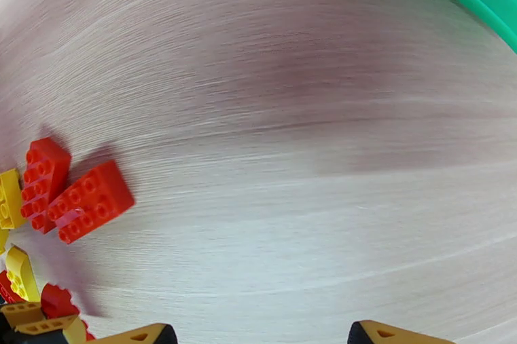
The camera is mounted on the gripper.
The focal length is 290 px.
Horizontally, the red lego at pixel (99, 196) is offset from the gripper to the left.
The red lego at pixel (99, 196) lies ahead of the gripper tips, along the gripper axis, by 72 millimetres.
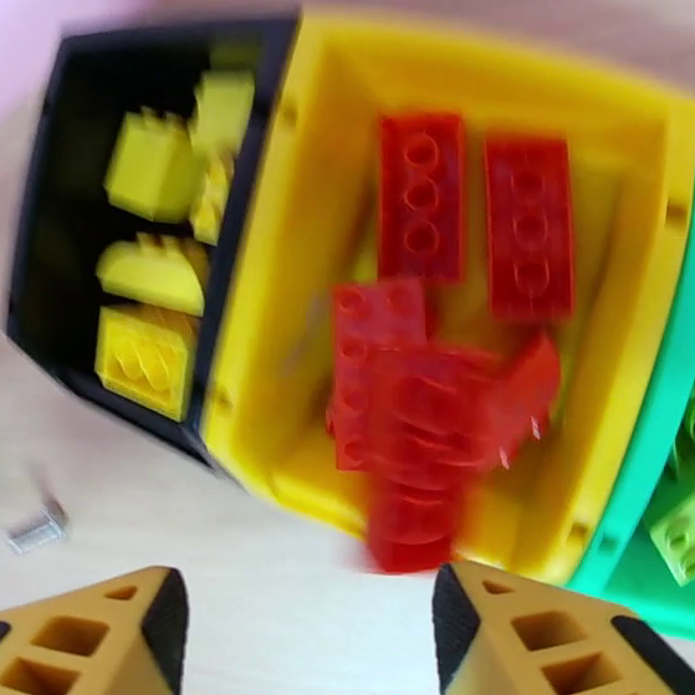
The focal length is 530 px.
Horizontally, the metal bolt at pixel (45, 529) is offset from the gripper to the left.
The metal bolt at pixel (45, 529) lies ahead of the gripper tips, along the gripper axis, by 156 millimetres.
